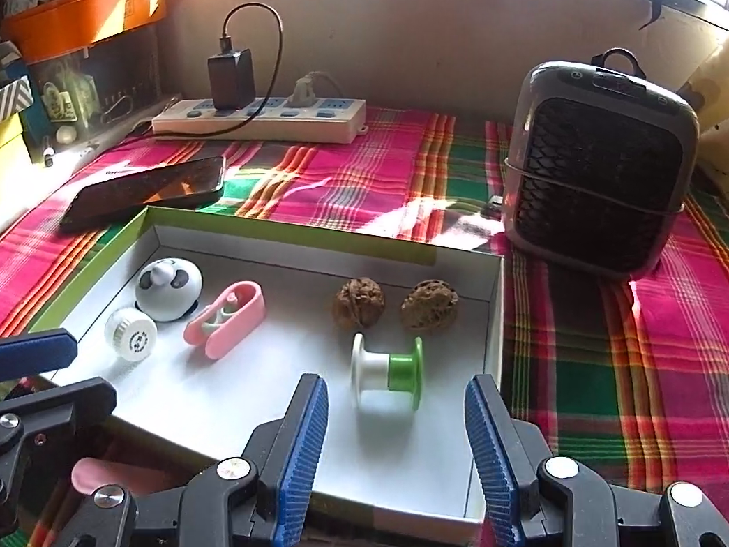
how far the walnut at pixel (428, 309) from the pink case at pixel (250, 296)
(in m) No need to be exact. 0.10
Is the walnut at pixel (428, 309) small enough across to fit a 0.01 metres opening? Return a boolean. False
